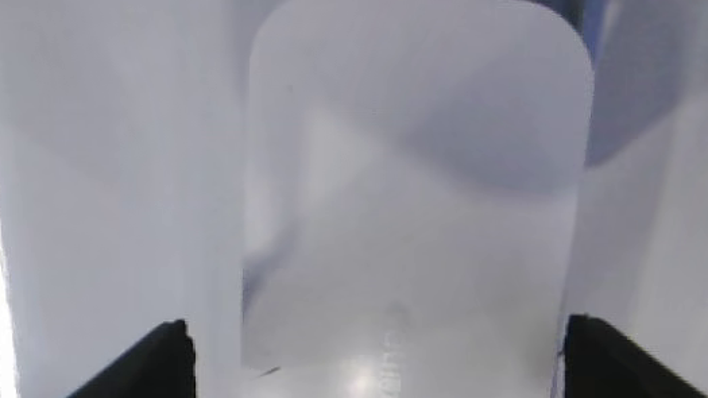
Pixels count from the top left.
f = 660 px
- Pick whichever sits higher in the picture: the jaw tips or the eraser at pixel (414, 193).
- The eraser at pixel (414, 193) is higher in the picture.
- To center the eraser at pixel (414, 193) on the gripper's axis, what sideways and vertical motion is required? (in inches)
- Shift 0.3 inches right and 1.1 inches up.
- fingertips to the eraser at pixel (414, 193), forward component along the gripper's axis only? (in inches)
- Something like 0.5 inches.
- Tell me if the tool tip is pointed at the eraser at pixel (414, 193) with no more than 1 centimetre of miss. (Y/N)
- N
